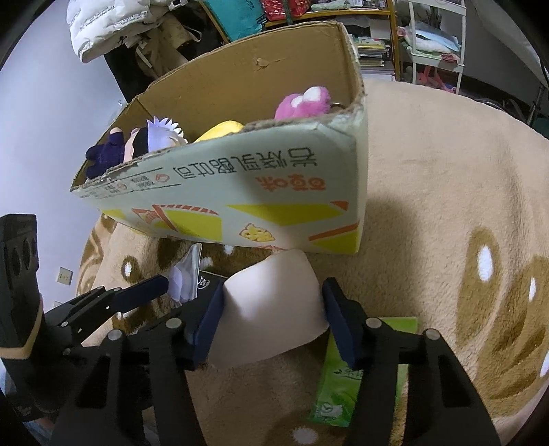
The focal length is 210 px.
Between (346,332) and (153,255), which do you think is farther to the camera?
(153,255)

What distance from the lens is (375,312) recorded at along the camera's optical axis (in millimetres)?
123

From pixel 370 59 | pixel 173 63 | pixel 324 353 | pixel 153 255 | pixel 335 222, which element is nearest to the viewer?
pixel 335 222

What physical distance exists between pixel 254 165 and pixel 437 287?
14.4 centimetres

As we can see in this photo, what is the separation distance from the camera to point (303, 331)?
0.094m

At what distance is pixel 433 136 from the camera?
0.153 m

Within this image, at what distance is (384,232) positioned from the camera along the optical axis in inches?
5.57

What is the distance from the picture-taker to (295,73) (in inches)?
5.82

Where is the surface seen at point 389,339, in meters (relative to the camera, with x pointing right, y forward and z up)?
(0.043, 0.062, -0.042)

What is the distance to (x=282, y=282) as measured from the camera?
99 millimetres

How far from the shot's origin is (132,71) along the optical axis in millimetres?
559

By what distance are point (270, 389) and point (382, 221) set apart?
152 millimetres

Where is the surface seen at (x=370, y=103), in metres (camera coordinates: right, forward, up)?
(0.113, 0.197, 0.145)

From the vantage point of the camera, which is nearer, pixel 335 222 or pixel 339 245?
pixel 335 222

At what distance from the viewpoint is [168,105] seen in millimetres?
197

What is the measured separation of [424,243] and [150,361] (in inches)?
6.82

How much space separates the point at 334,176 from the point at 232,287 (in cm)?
7.3
